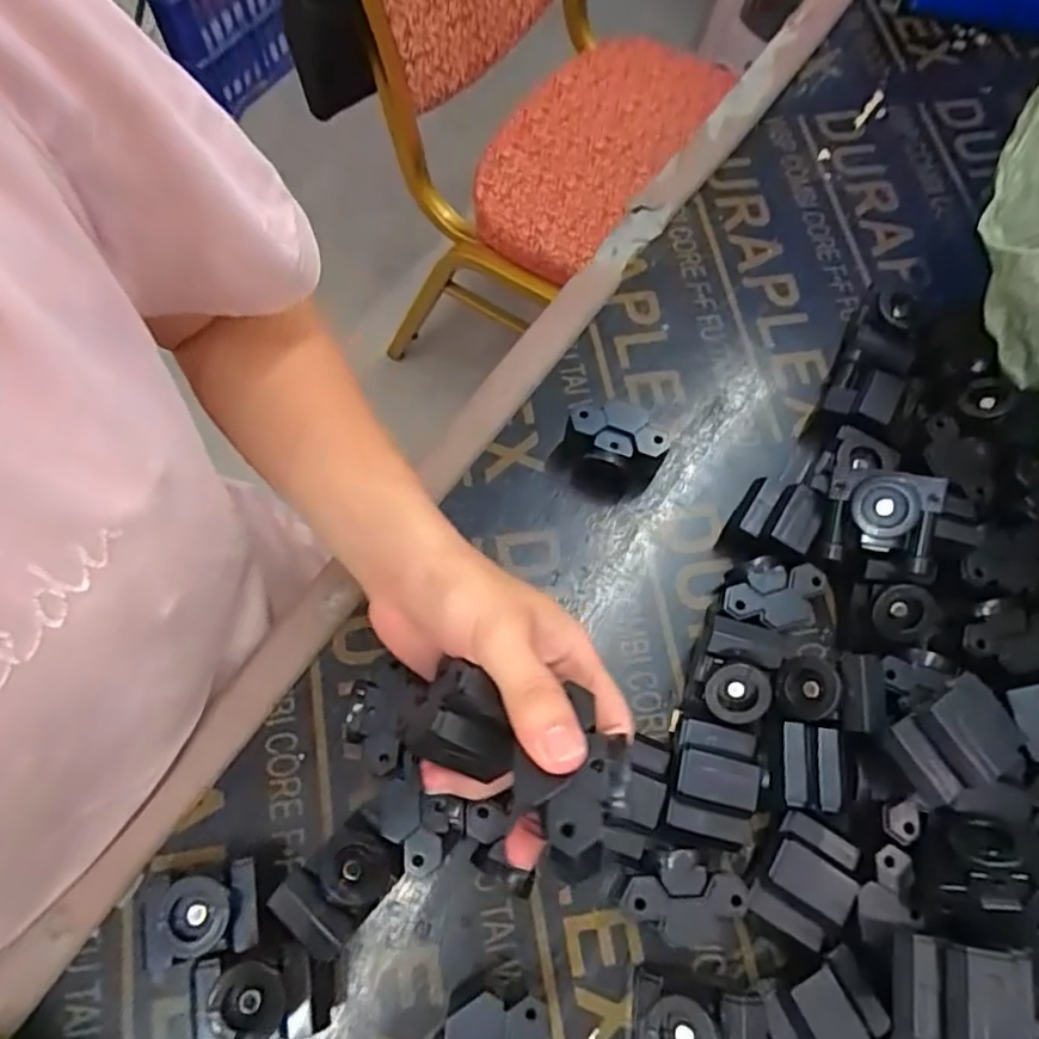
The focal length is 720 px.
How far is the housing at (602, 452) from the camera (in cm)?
42.2
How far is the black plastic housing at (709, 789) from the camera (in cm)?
35.2
